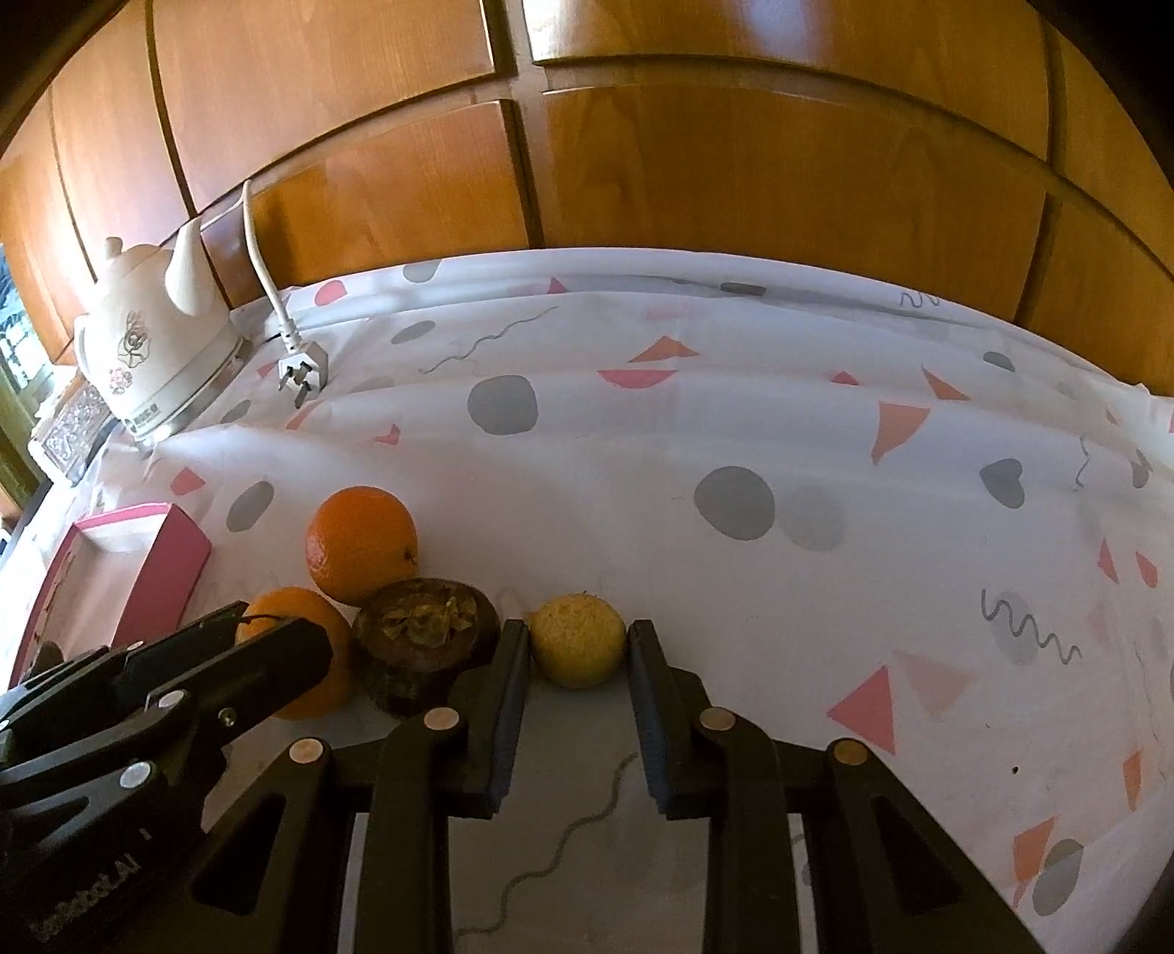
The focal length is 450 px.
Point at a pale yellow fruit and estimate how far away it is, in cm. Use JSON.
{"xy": [578, 641], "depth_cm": 10.9}
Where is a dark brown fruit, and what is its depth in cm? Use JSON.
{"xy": [423, 635], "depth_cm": 11.2}
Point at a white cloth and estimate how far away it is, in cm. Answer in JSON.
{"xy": [734, 412], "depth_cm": 16.0}
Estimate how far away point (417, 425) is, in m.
0.190
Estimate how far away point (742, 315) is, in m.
0.224
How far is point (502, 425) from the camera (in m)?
0.183
